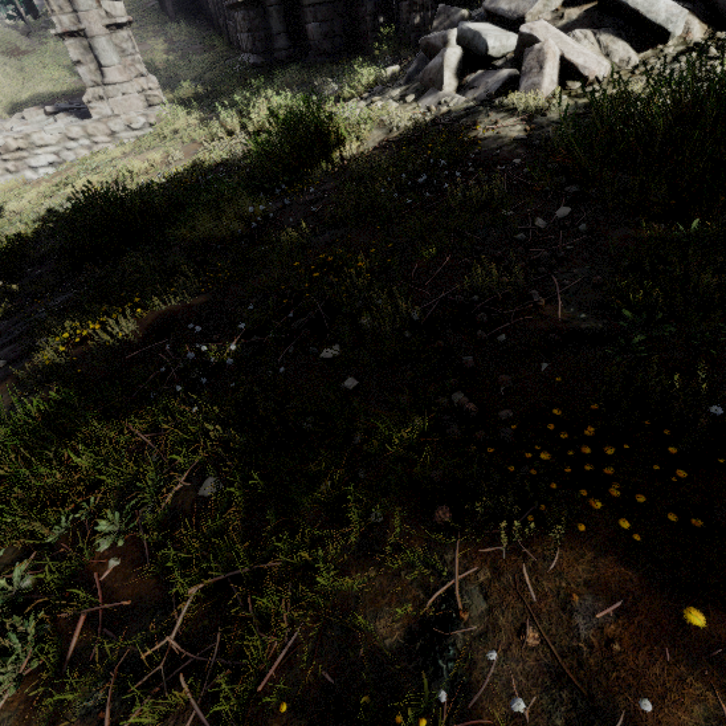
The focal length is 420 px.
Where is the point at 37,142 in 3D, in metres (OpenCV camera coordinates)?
(-9.90, -6.73, 12.82)

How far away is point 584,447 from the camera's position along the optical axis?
1.65m

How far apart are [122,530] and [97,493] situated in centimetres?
48

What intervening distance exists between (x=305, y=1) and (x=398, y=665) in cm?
1648

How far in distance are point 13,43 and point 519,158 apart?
33853mm

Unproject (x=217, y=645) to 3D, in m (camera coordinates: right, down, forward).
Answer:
(-0.54, 1.06, 1.62)

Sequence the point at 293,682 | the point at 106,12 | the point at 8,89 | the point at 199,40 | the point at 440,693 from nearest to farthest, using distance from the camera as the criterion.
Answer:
the point at 440,693 → the point at 293,682 → the point at 106,12 → the point at 8,89 → the point at 199,40

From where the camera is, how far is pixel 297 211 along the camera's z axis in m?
4.67

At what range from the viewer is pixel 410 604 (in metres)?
1.47

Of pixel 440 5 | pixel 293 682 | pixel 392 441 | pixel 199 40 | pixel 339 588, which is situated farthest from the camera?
pixel 199 40

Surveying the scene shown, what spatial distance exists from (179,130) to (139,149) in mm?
1276

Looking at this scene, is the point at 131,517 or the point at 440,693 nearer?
the point at 440,693

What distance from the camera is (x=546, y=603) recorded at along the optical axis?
140cm

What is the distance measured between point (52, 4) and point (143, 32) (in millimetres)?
17895

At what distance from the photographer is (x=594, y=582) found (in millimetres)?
1401

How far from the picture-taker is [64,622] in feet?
6.61

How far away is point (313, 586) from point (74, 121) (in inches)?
669

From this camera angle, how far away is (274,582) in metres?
1.79

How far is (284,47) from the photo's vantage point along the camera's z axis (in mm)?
14437

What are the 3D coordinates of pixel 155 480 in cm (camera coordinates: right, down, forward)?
(-116, 65, 240)

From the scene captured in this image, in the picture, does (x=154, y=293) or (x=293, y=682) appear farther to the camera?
(x=154, y=293)

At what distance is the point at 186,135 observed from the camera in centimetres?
1101
